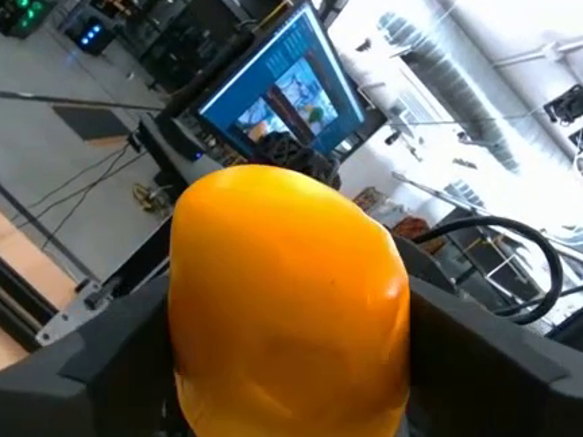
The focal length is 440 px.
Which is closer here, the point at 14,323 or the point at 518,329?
the point at 518,329

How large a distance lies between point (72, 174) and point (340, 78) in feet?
7.165

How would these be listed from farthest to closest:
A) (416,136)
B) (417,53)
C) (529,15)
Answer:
1. (416,136)
2. (417,53)
3. (529,15)

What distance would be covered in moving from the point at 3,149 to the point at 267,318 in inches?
112.01

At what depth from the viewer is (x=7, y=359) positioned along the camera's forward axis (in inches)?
17.88

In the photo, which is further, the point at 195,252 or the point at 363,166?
the point at 363,166

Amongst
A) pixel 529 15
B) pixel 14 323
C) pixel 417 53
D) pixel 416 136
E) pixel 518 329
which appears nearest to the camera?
pixel 518 329

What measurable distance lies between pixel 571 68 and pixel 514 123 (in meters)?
0.731

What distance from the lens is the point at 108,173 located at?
10.859 feet

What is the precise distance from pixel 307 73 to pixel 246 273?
128.6cm

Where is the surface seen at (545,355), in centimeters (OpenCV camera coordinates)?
(3.8, 2.1, 7.0)

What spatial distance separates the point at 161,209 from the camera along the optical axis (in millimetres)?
3590

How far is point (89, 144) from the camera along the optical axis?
343.8cm

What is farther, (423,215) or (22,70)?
(423,215)

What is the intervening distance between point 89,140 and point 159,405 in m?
3.799

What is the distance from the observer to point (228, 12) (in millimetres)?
4992

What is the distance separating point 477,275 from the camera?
5.117 meters

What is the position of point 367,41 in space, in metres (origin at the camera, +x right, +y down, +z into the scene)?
(0.751, -1.790, 4.525)

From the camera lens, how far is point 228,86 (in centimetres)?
114.6

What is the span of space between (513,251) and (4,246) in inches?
205.76

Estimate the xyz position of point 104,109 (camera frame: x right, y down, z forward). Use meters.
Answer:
(-1.954, -1.136, 4.370)

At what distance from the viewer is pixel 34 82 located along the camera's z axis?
11.129ft

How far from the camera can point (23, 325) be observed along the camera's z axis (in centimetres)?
48.5
